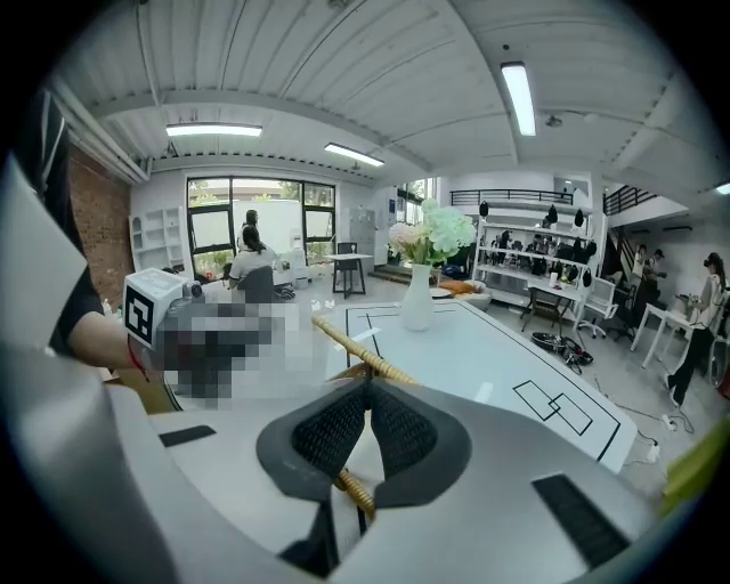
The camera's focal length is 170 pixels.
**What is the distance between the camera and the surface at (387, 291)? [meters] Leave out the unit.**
3.611

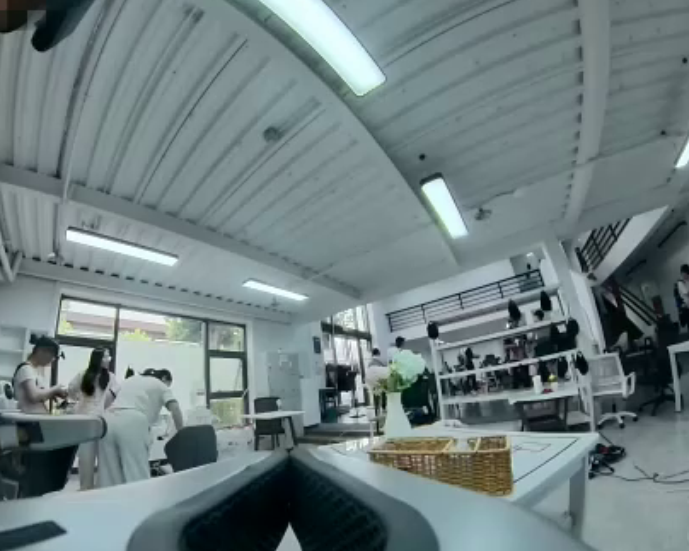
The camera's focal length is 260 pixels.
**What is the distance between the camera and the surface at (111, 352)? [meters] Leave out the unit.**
2.855

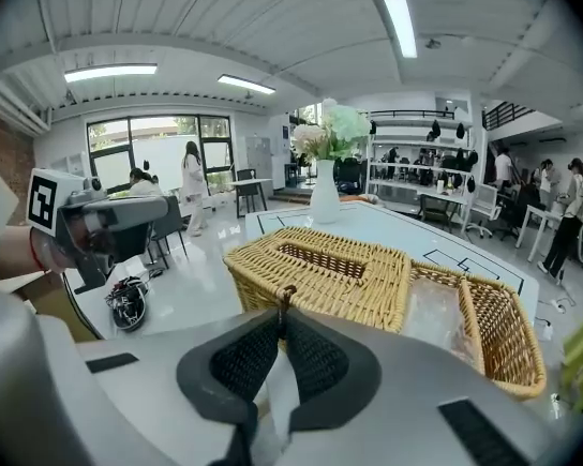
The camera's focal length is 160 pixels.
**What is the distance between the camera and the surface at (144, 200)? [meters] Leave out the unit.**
0.145

